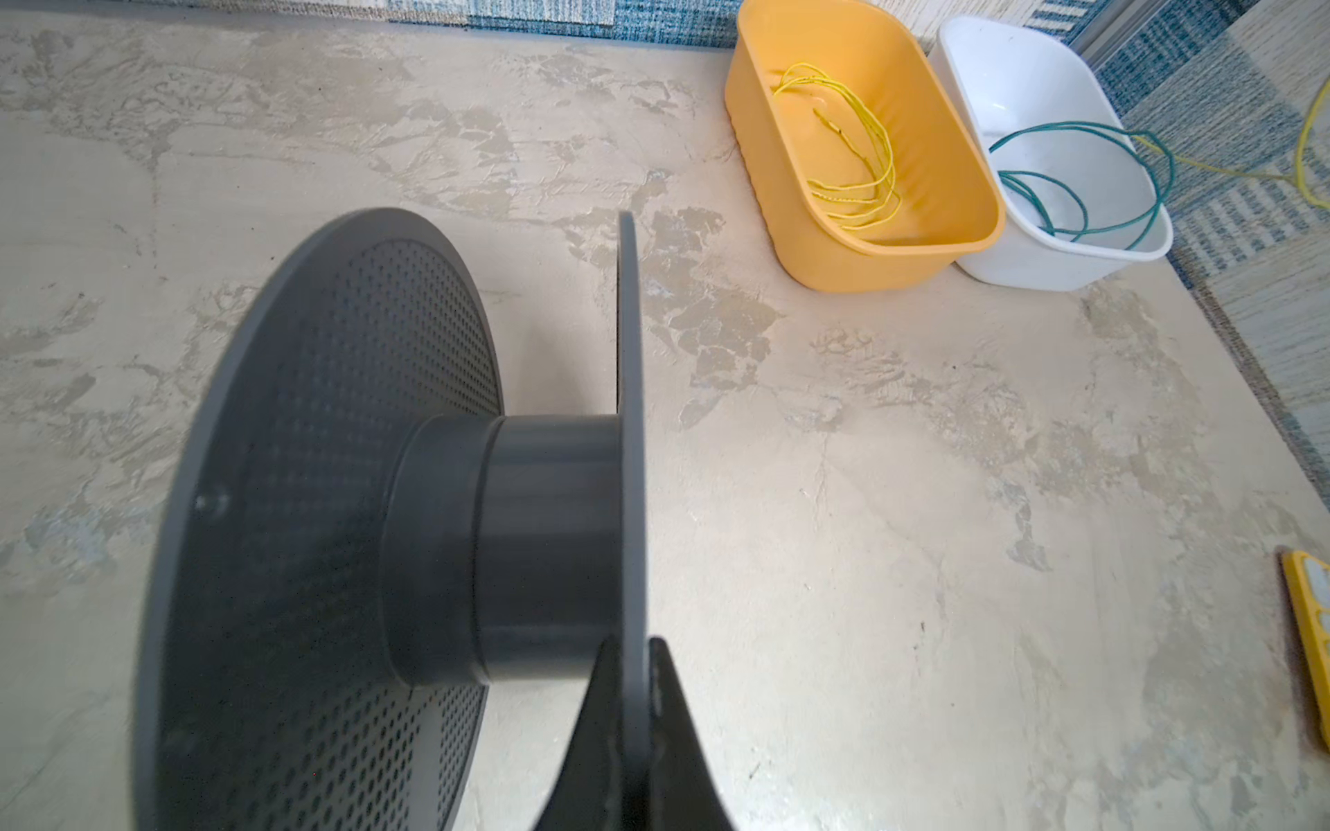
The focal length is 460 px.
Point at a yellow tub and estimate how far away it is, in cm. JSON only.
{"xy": [849, 266], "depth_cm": 31.9}
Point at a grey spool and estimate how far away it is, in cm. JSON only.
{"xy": [324, 503], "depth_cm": 9.1}
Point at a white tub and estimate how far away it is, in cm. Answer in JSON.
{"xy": [1042, 269], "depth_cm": 36.8}
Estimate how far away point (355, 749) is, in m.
0.10
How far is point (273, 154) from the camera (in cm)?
31.5
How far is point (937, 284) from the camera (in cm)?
39.0
